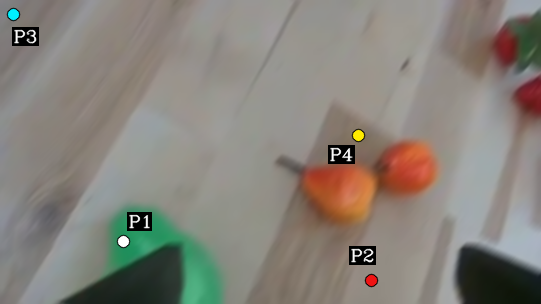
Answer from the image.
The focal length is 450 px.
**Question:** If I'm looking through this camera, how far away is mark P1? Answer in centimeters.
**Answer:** 19.1

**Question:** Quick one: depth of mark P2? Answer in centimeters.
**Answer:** 23.4

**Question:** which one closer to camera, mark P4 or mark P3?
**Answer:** mark P3

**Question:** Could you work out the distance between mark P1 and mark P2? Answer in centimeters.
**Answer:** 12.7

